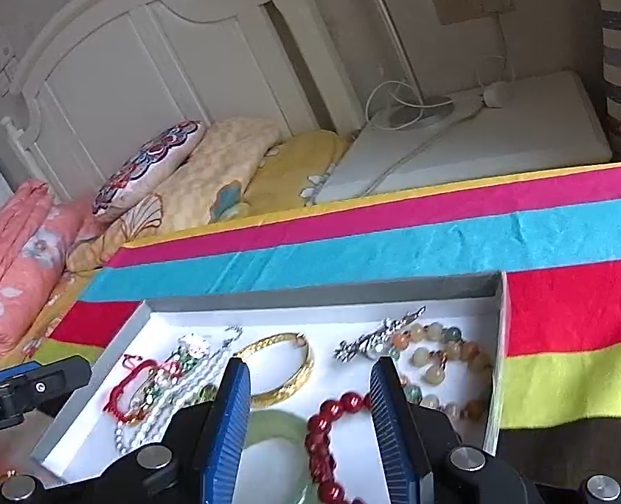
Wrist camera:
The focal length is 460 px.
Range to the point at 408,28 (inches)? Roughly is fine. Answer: About 37 inches from the camera.
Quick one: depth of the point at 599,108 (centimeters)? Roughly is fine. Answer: 79 centimeters from the camera.
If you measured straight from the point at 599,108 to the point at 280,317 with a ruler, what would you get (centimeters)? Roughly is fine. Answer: ~87 centimeters
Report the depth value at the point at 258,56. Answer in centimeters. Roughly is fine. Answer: 109 centimeters, roughly.
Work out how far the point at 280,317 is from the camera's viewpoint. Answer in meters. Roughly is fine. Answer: It's 0.31 meters away.
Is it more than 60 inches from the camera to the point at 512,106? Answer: No.
